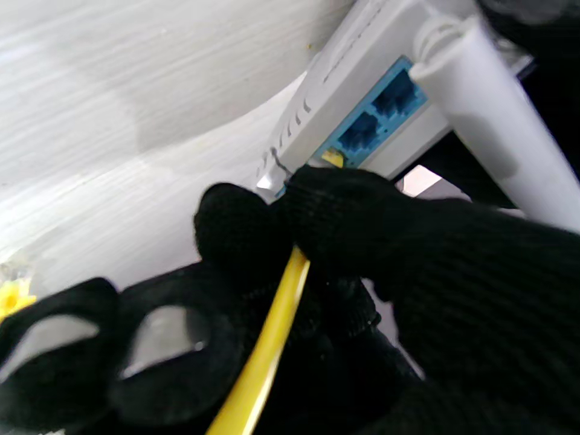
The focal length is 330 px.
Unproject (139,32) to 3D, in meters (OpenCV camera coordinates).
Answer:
(-0.050, -0.062, 0.116)

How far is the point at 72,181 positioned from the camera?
15.6 centimetres

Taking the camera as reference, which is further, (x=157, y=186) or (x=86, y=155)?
(x=157, y=186)

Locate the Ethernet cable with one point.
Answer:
[267, 356]

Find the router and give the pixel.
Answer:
(357, 102)

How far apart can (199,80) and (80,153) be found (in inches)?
2.28

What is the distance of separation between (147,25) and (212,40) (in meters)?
0.028

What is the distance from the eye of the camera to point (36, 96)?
11.3 cm

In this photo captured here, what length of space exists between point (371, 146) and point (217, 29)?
0.267ft

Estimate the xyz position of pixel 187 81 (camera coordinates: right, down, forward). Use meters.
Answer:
(-0.044, -0.059, 0.148)

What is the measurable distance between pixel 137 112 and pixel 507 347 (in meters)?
0.152

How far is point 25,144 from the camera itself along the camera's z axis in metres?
0.125

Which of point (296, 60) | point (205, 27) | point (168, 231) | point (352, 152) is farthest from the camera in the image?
point (168, 231)

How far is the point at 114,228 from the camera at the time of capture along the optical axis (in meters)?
0.213

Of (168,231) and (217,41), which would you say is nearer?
(217,41)

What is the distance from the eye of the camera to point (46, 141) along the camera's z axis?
0.425 feet

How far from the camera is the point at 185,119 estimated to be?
6.66 inches

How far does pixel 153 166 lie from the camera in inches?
7.27

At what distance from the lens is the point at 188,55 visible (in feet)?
0.449
